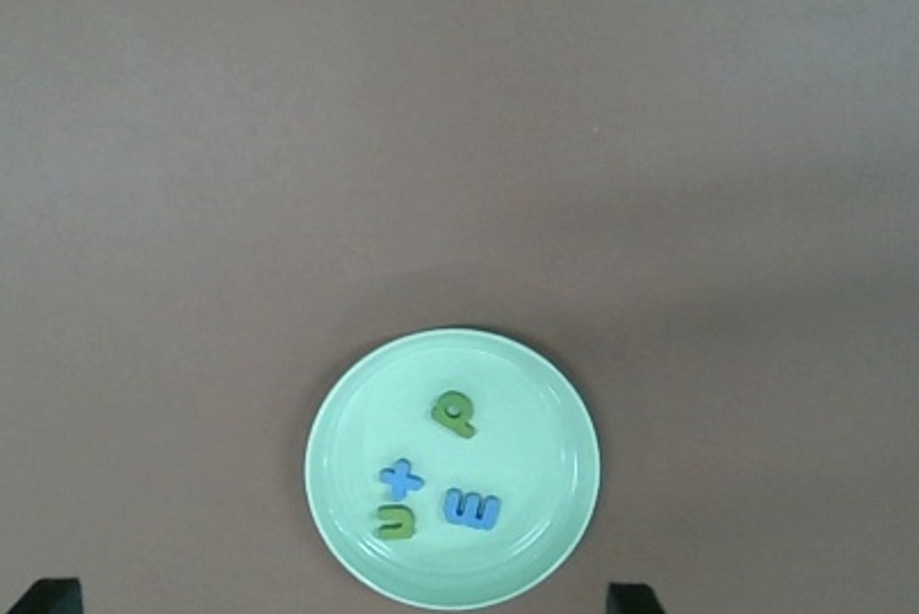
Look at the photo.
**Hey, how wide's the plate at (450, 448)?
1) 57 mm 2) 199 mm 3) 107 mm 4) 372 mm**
2)

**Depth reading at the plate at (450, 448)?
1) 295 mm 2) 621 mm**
2)

